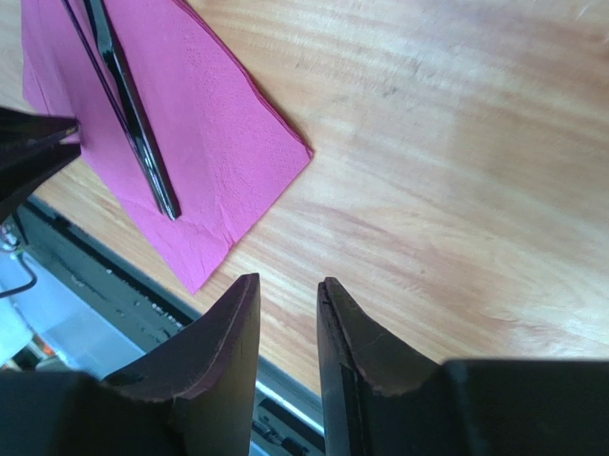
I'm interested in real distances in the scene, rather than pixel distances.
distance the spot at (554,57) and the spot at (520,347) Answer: roughly 4.4 inches
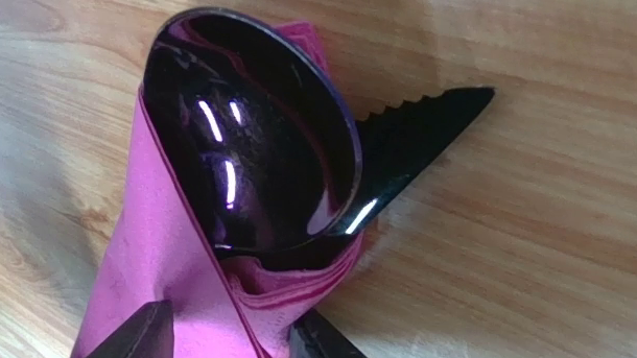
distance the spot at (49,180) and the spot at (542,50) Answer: roughly 5.7 inches
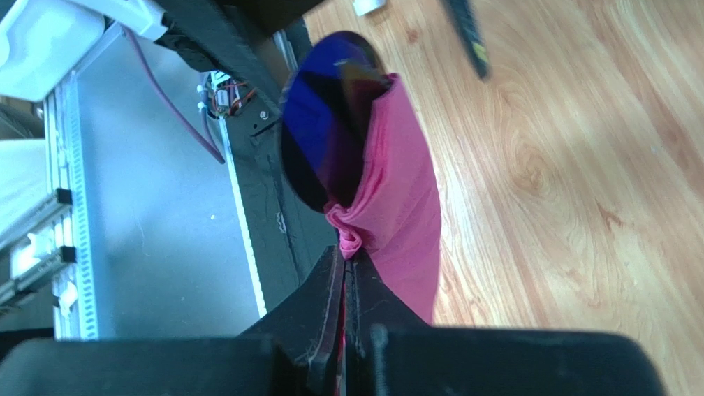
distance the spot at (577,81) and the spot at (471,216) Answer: roughly 5.7 inches
